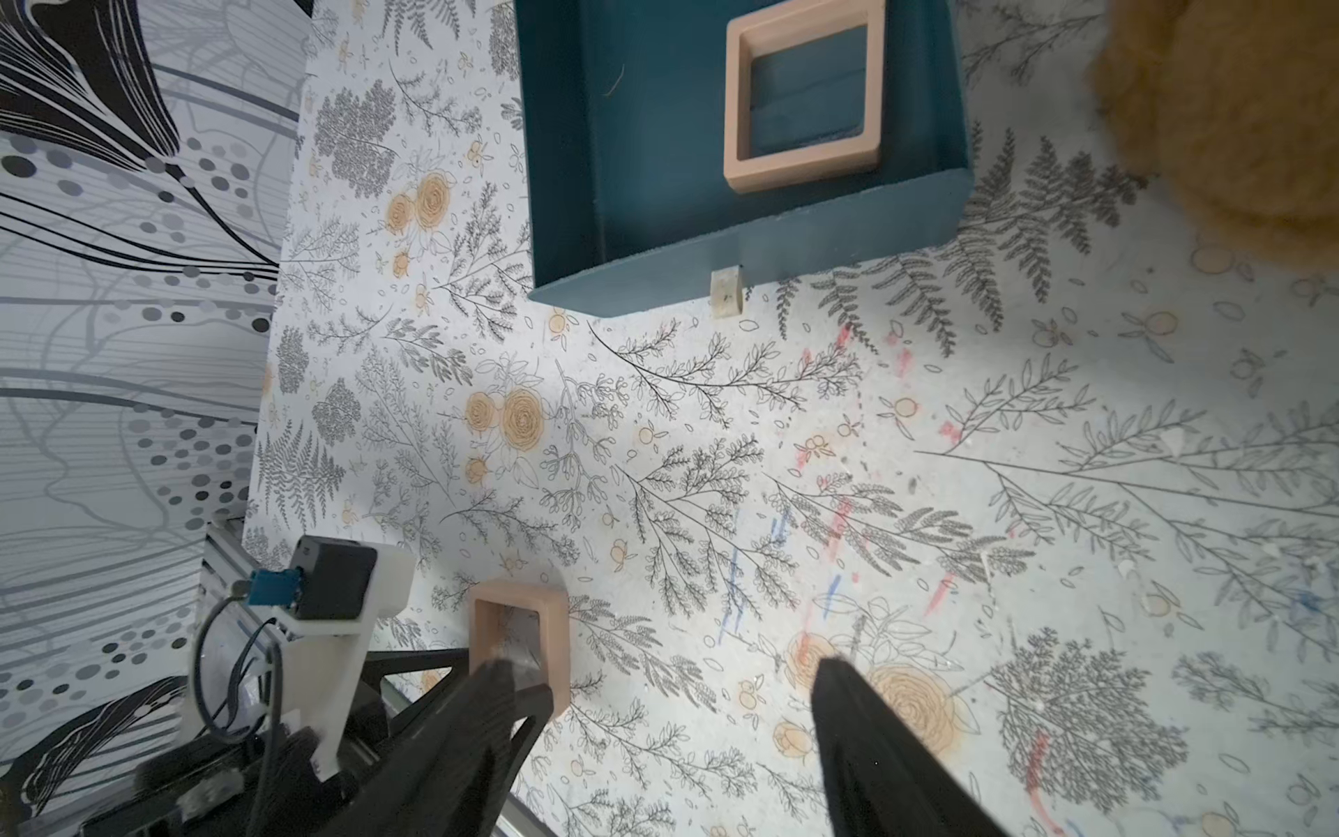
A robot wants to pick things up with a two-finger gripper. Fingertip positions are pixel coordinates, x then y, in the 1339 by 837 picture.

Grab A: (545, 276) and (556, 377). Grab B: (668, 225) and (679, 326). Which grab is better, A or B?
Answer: B

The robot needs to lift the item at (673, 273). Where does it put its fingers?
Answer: [[704, 313], [724, 217]]

